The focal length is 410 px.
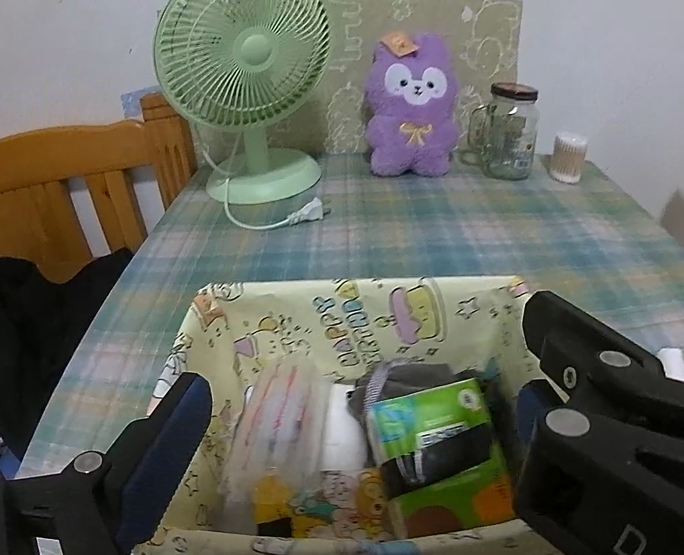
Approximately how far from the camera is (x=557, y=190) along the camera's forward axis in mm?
549

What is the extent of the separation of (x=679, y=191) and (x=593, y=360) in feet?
3.199

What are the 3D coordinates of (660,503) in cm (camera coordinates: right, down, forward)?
(4.0, 3.0, 3.5)

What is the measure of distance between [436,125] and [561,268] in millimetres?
279

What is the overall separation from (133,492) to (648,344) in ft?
1.293

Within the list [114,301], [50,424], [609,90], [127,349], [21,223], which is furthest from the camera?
[21,223]

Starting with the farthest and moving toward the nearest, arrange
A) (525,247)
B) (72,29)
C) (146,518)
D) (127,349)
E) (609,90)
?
(609,90) > (72,29) > (525,247) > (127,349) > (146,518)

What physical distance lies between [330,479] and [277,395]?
0.055 meters

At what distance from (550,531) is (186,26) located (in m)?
0.479

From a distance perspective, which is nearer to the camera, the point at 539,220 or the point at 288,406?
the point at 288,406

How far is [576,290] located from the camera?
0.367 m

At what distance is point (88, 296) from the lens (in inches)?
28.92

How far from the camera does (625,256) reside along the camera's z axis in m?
0.407

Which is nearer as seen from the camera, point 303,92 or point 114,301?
point 114,301

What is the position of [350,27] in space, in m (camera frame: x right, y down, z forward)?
(0.010, -0.387, 0.556)

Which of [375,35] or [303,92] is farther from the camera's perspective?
[375,35]

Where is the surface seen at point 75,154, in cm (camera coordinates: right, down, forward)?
(-50.0, -22.4, 63.0)

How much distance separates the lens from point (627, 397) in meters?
0.059

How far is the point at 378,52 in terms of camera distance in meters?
0.550

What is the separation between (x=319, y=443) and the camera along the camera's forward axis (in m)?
0.203

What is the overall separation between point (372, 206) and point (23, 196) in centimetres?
74.1

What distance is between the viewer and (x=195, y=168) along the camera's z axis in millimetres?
678

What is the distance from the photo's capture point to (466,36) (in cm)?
55.6
